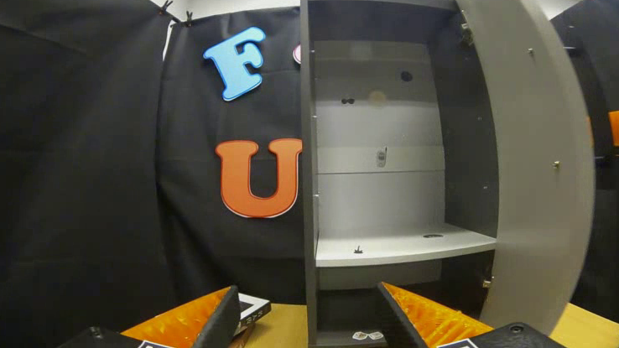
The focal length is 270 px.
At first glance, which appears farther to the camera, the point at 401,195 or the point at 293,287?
the point at 293,287

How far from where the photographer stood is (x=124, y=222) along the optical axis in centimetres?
72.7

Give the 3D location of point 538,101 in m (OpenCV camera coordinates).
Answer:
(0.343, -0.121, 0.280)

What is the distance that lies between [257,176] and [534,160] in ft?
2.548

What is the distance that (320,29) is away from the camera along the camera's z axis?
23.85 inches

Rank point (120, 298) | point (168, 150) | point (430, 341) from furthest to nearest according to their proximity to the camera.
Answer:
1. point (168, 150)
2. point (120, 298)
3. point (430, 341)

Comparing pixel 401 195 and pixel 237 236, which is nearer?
pixel 401 195

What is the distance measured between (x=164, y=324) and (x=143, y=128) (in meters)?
0.931

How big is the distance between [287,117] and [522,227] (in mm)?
790

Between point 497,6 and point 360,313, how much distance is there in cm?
77.0

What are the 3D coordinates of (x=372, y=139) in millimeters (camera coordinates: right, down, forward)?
(165, -102, 682)

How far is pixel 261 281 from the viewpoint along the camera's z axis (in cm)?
85.7

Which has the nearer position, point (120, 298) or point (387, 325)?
point (387, 325)

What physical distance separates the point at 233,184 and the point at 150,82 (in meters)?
0.553

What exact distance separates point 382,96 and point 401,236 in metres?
0.415

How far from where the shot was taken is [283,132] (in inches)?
35.53

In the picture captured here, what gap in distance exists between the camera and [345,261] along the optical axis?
1.321ft

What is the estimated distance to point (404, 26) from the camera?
1.836 ft

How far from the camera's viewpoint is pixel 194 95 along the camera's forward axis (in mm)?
920

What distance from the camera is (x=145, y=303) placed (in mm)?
727

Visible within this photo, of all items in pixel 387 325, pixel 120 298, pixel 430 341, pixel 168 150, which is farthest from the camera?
pixel 168 150

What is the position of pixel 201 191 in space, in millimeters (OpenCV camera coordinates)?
(-379, 72, 890)

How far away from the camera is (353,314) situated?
52.3 cm
